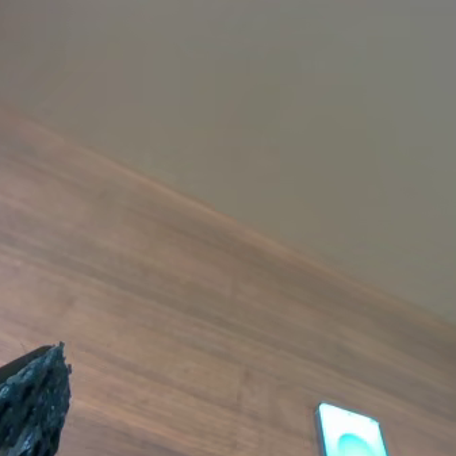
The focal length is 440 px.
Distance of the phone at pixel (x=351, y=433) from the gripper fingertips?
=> 35 cm
